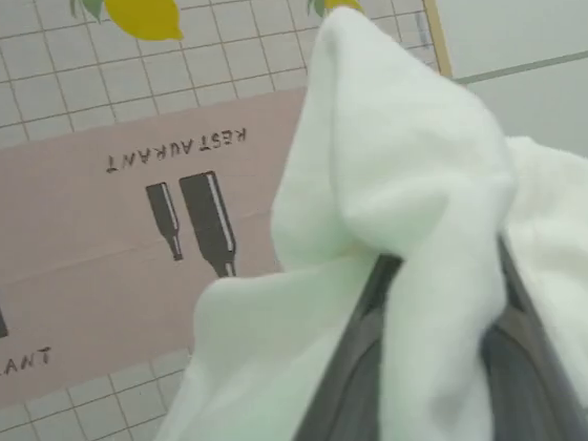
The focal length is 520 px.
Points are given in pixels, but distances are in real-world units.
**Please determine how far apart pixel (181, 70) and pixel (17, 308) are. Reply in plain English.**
Somewhere around 37.0 cm.

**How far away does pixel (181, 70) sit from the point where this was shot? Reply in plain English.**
Around 73.8 cm.

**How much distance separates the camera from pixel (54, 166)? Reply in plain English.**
Roughly 73.5 cm from the viewpoint.

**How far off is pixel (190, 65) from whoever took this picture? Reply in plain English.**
Maybe 73.8 cm.

